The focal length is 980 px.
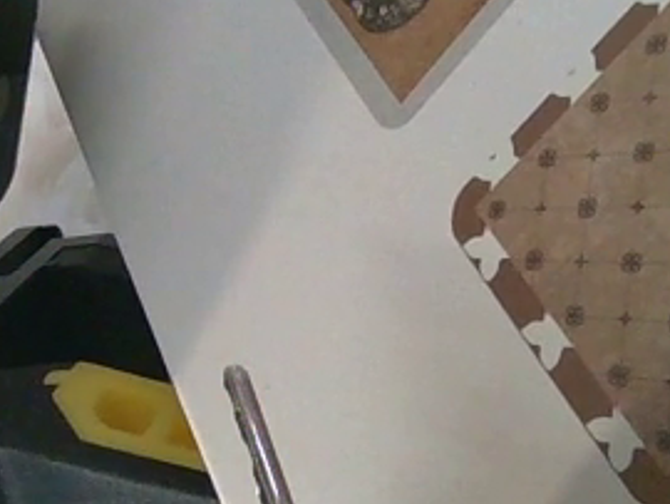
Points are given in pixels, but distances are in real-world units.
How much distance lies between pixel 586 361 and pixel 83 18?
0.115m

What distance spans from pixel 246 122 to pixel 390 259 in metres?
0.034

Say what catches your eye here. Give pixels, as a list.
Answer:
- key (266, 482)

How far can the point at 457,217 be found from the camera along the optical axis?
0.341 feet

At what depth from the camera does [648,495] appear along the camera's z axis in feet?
0.275

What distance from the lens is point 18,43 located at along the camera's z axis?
0.162 m

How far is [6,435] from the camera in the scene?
0.458 feet

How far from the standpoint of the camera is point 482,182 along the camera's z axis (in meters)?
0.103

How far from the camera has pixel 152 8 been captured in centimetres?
15.4

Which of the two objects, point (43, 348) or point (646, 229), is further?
point (43, 348)

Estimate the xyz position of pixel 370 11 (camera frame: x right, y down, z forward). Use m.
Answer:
(0.004, -0.029, 0.119)

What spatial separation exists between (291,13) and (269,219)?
2.8cm

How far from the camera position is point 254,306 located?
0.402ft

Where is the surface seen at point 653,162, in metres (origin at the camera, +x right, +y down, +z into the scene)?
(0.029, -0.008, 0.090)

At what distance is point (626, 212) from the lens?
0.090 meters

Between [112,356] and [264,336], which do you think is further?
[112,356]

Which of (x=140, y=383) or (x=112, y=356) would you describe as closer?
(x=140, y=383)

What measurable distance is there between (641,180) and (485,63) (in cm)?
2.4
